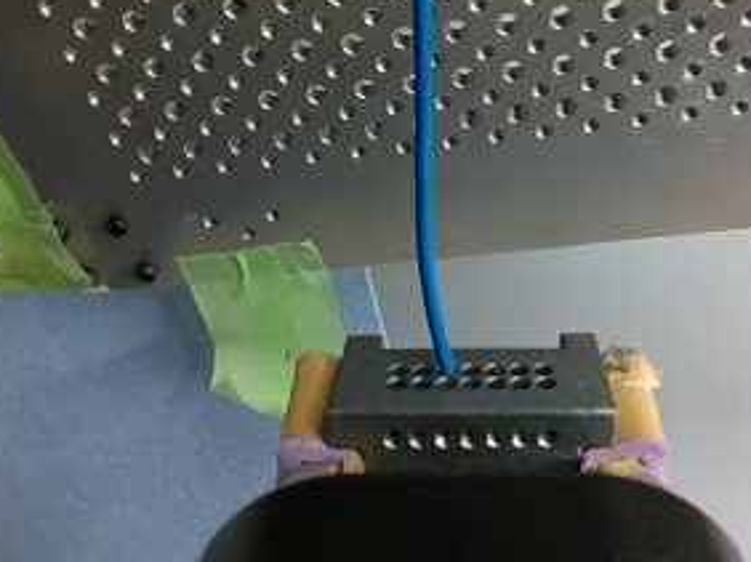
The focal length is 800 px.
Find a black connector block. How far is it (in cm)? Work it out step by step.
Position in the image: (462, 411)
Endpoints: (328, 405), (610, 401)
Size in pixels = √((610 - 328)² + (405 - 401)²) = 282 px
Physical size ≈ 3.9 cm
Distance from the camera = focal length × physical size / size in pixels = 800 × 3.9 / 282 = 11.1 cm
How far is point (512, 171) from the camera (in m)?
0.35
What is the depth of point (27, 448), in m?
0.49
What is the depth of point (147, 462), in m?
0.51
